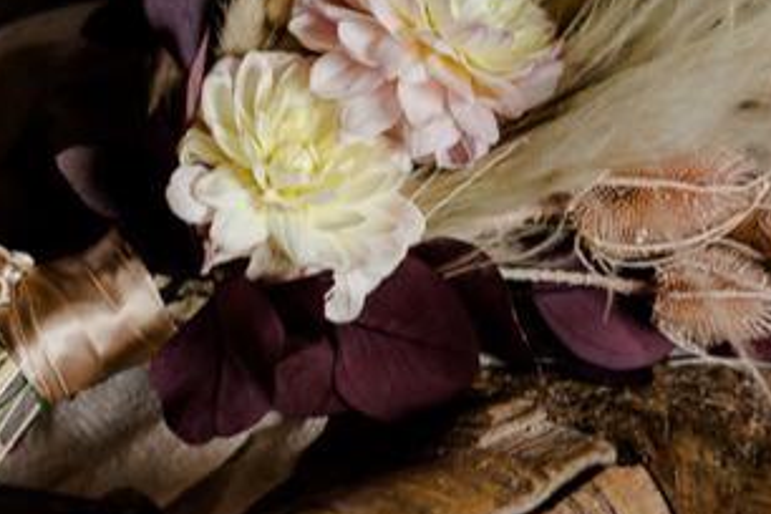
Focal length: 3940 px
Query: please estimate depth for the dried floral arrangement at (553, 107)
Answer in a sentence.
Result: From the lens, the dried floral arrangement at (553, 107) is about 1.152 m away.
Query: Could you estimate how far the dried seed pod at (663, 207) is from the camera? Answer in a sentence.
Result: The photo places the dried seed pod at (663, 207) at a depth of 1.131 m.
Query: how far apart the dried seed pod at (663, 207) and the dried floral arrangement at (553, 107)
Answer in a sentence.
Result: The straight-line distance between the dried seed pod at (663, 207) and the dried floral arrangement at (553, 107) is 0.049 m.
